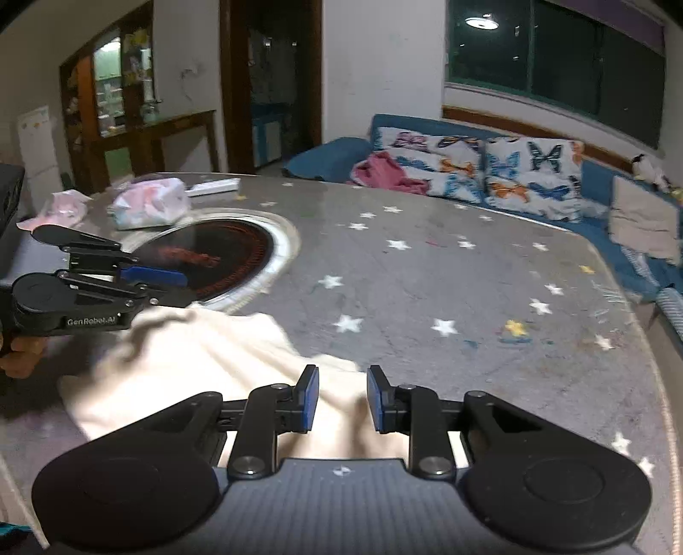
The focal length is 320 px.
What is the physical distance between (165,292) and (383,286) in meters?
0.211

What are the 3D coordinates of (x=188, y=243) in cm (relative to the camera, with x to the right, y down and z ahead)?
(-22.1, -7.8, 41.6)

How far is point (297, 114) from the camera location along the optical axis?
3441 mm

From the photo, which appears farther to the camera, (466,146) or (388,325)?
(466,146)

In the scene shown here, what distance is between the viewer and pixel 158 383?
198mm

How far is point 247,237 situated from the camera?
1.405 feet

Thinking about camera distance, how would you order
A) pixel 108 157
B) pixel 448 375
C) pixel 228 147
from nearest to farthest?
1. pixel 448 375
2. pixel 228 147
3. pixel 108 157

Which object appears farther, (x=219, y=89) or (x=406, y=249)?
(x=219, y=89)

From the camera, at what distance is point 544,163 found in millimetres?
1356

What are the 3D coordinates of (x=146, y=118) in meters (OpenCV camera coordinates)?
(-1.631, -1.495, 1.959)

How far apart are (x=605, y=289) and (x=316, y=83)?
2055mm

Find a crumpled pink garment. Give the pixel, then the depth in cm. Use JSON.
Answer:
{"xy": [389, 171], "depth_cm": 145.7}

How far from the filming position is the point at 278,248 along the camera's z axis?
0.401 metres

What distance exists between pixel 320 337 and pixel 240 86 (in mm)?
2562

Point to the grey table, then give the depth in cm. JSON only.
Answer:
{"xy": [427, 278], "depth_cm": 34.2}

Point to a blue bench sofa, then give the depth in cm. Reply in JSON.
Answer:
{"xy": [333, 158], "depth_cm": 132.9}

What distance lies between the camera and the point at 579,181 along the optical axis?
52.09 inches

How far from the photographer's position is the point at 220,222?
1.542ft

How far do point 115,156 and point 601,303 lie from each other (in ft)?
12.561

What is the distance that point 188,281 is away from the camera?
1.128ft
